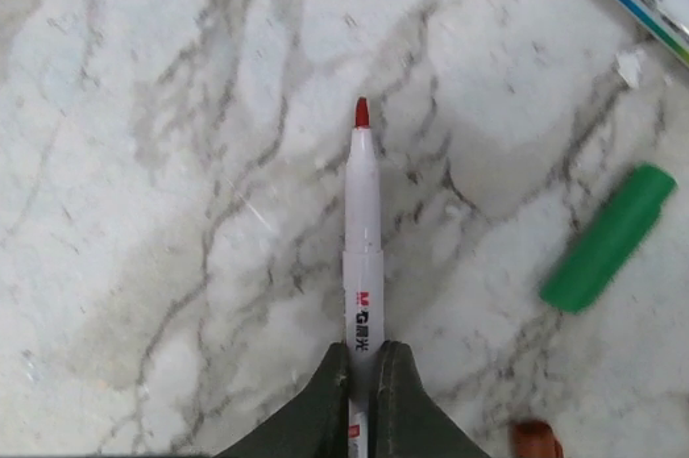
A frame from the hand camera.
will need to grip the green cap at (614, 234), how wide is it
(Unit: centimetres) About 1.2 centimetres.
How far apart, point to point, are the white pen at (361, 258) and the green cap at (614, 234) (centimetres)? 6.2 centimetres or so.
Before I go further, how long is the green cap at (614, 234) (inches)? Best guess, 1.6 inches.
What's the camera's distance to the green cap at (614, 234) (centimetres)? The depth is 14.0 centimetres.
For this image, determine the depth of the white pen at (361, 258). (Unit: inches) Roughly 5.4 inches from the viewpoint.
